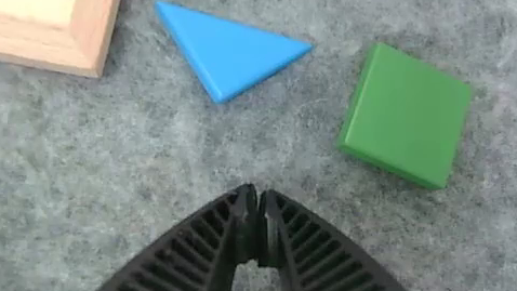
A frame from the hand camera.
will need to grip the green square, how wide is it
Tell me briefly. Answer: To fit around the green square, the fingers should spread 3.6 cm.
